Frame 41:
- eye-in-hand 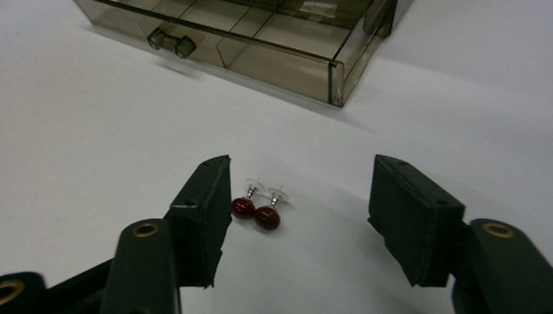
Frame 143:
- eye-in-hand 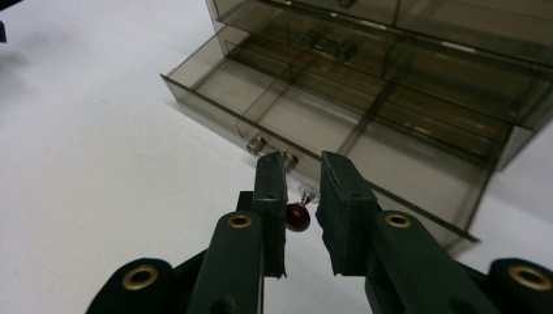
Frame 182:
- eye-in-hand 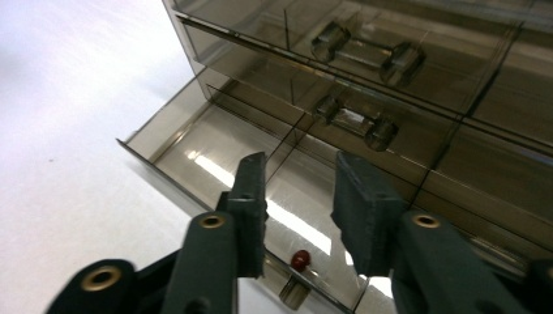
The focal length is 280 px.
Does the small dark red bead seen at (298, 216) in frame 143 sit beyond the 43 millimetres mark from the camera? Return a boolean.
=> true
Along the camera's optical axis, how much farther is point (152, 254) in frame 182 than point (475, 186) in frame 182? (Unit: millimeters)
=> around 44 millimetres
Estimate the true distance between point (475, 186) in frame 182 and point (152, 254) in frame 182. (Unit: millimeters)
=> around 157 millimetres
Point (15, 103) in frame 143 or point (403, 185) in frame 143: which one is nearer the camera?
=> point (403, 185) in frame 143
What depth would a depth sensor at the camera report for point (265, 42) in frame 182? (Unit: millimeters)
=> around 127 millimetres
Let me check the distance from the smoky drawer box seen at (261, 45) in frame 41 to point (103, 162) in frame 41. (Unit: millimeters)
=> around 107 millimetres
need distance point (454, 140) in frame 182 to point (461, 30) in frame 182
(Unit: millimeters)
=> around 40 millimetres
